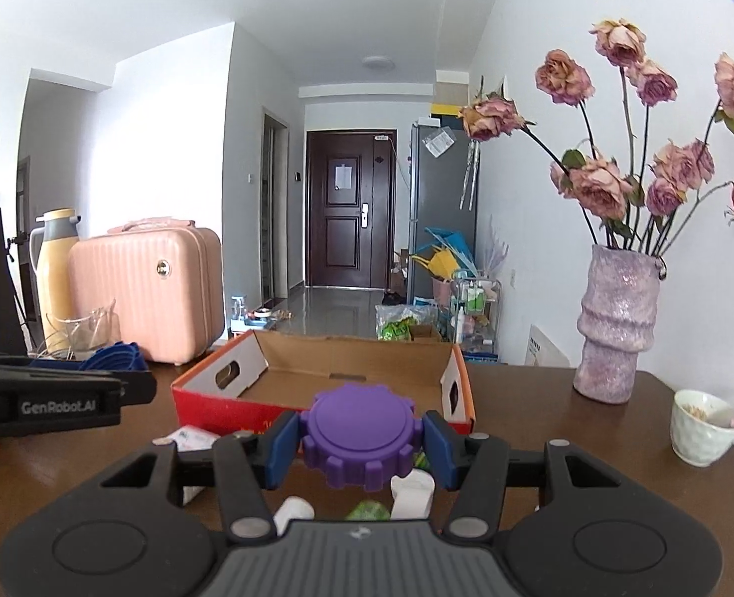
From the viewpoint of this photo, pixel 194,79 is 2.43 m away.
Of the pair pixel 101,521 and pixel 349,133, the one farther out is pixel 349,133.
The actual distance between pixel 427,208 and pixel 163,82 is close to 2.57 m.
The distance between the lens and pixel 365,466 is 0.12 m.
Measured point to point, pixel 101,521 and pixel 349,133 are 4.94 m apart.
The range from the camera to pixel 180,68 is 2.42 m.
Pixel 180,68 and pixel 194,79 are 0.23 m apart.
